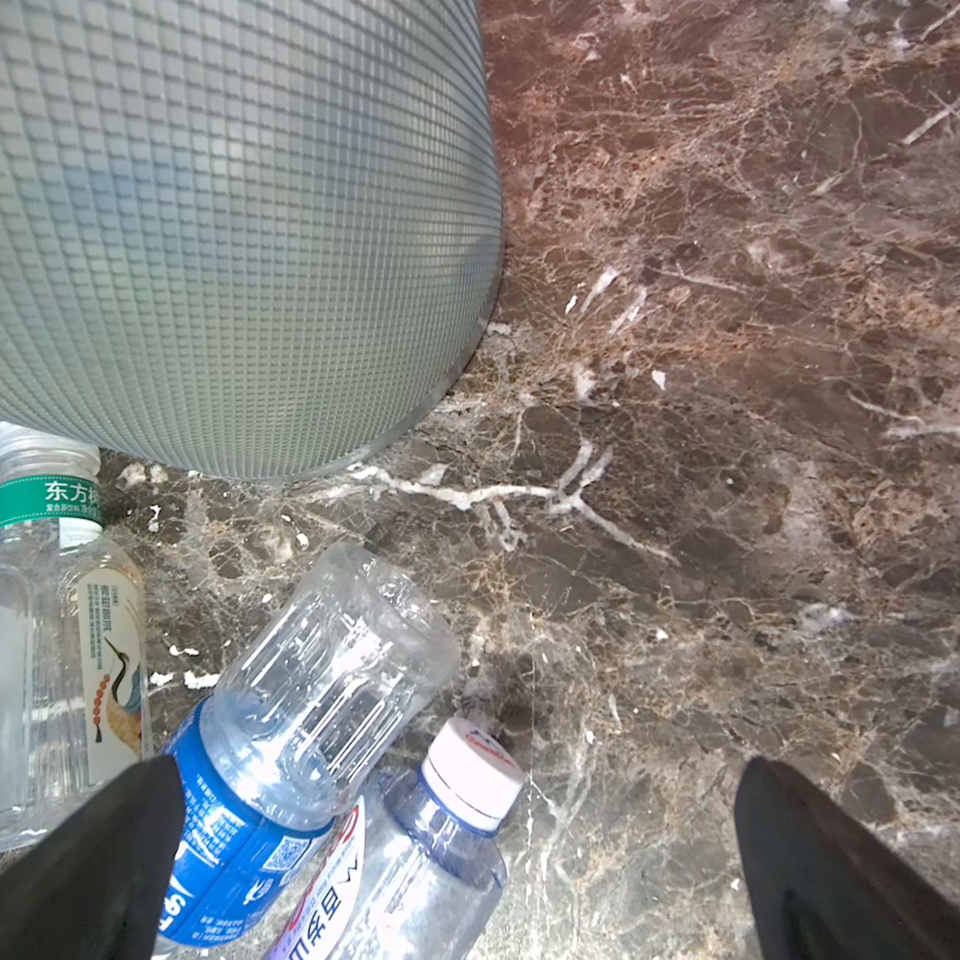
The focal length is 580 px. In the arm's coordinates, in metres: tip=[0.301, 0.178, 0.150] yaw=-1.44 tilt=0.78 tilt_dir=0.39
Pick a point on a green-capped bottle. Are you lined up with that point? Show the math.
Green-capped bottle: at (43, 612)
Going straight down, the gripper lands at: (539, 704)
Error right in the picture ≈ -0.183 m
Error up in the picture ≈ 0.033 m
Picture right, in the arm's axes = (cos(yaw), sin(yaw)) = (cos(-1.44), sin(-1.44)) = (0.130, -0.991)
Picture up, in the arm's axes = (-sin(yaw), cos(yaw)) = (0.991, 0.130)
Move = error right × picture right + error up × picture up = -0.183 × (0.130, -0.991) + 0.033 × (0.991, 0.130) = (0.009, 0.186) m
New position = tip + move = (0.301, 0.178) + (0.009, 0.186) = (0.310, 0.364) m
Length of the move = √(0.009² + 0.186²) = 0.186 m
Lined up (within 0.02 m)? 0.186 ≥ 0.02, so no
